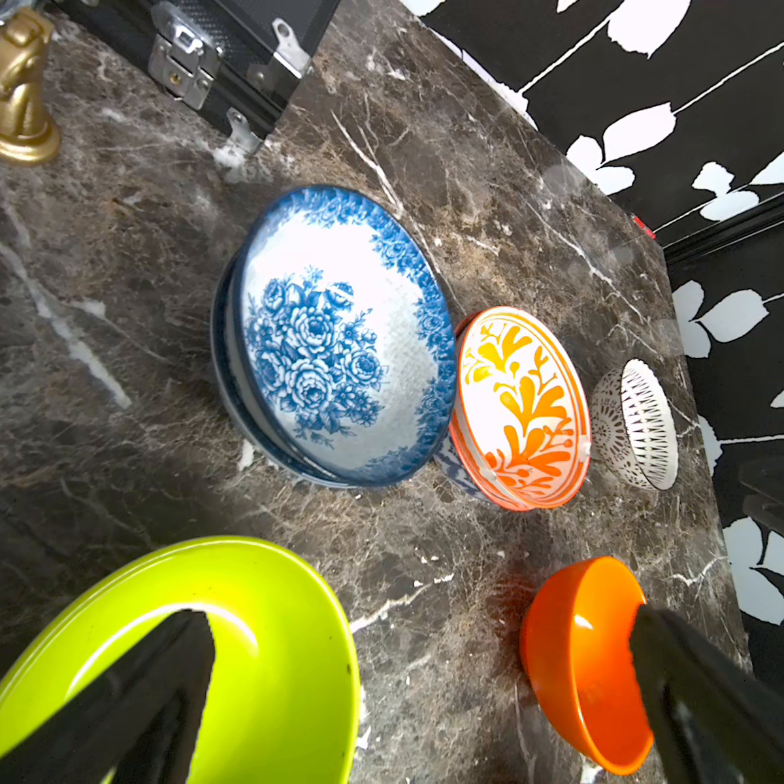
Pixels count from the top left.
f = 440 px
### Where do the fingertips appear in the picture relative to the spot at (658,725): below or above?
In the picture, the fingertips are above the spot at (658,725).

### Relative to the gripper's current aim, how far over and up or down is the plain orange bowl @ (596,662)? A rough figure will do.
13 centimetres right and 23 centimetres down to line up with the plain orange bowl @ (596,662).

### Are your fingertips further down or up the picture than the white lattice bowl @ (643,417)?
In the picture, the fingertips appear further down.

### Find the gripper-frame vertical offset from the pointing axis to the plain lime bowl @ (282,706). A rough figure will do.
The up/down offset of the plain lime bowl @ (282,706) from the tool axis, in the end effector's frame, is 10 centimetres down.

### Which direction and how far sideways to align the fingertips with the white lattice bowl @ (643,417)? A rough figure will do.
Roughly 23 centimetres right.

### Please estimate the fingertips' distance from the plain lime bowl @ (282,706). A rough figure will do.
Approximately 12 centimetres.

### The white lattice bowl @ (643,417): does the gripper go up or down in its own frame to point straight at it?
In the tool frame, the vertical direction toward the white lattice bowl @ (643,417) is down.

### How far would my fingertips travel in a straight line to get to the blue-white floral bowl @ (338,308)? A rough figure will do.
I estimate 16 centimetres.

